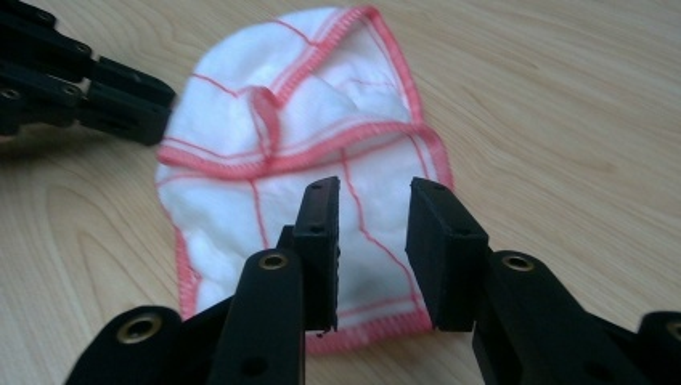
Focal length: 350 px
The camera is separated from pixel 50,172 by 18.9 centimeters.
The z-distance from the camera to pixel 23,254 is 16.0 centimeters.
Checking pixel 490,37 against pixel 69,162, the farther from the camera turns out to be pixel 490,37.
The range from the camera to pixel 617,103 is 22.6 centimeters.
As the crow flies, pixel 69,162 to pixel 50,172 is 1.0 centimeters.
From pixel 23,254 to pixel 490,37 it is 32.3 centimeters.
